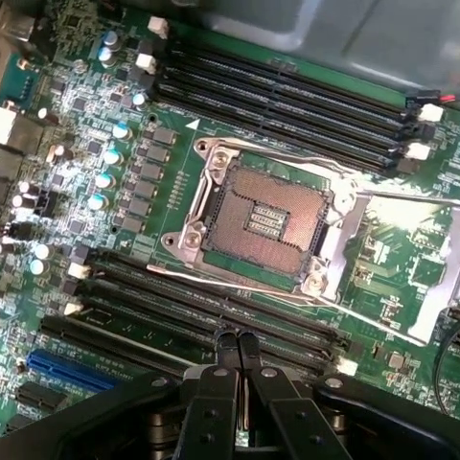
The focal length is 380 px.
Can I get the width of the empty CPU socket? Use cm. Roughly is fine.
Approximately 6 cm.
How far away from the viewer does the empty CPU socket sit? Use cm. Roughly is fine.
Approximately 21 cm.
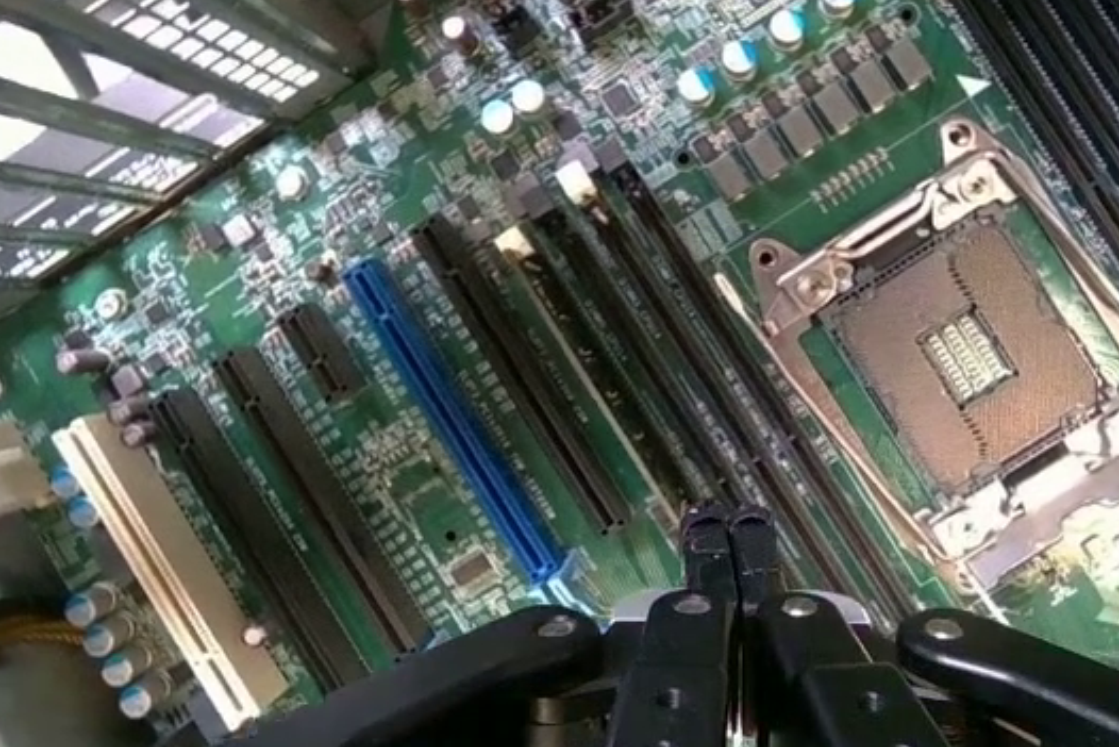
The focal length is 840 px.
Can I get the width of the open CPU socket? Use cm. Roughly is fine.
Approximately 8 cm.
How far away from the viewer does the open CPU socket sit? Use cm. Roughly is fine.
Approximately 21 cm.
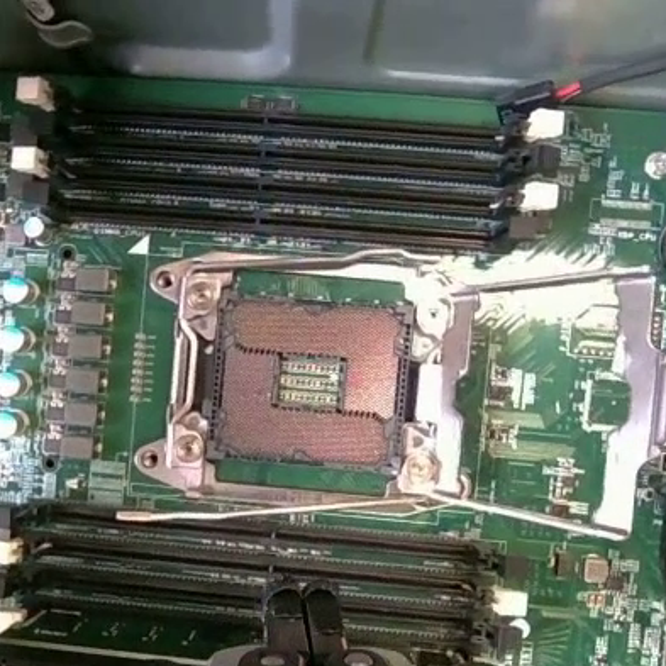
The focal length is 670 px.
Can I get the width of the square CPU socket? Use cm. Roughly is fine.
Approximately 6 cm.
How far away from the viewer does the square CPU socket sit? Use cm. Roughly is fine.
Approximately 21 cm.
